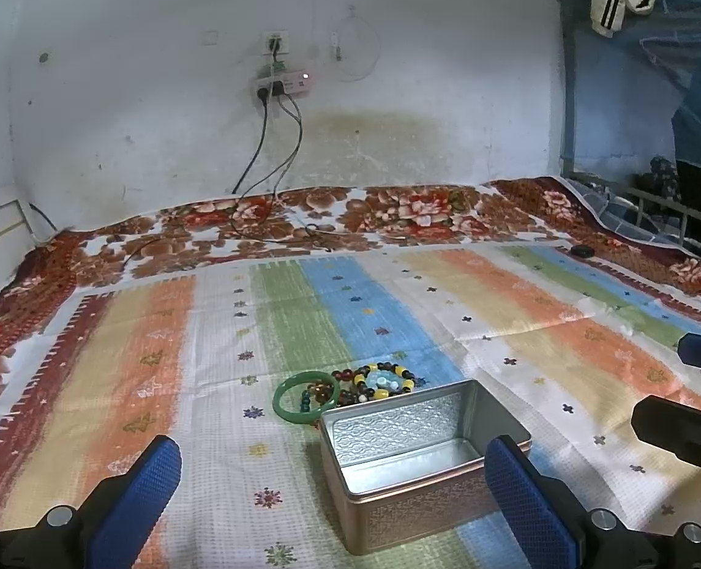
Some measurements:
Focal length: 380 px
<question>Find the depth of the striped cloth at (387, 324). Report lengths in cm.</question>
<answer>54.8 cm from the camera.</answer>
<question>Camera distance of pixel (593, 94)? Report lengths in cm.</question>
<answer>126.1 cm or so.</answer>
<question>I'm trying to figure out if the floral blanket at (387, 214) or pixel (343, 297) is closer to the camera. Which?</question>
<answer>Pixel (343, 297) sits closer.</answer>
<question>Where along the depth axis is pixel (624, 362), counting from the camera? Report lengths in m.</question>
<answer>The camera is 0.438 m from pixel (624, 362).</answer>
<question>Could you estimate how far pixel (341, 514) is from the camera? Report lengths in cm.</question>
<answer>Close to 22.4 cm.</answer>
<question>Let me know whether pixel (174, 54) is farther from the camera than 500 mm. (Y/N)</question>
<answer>Y</answer>
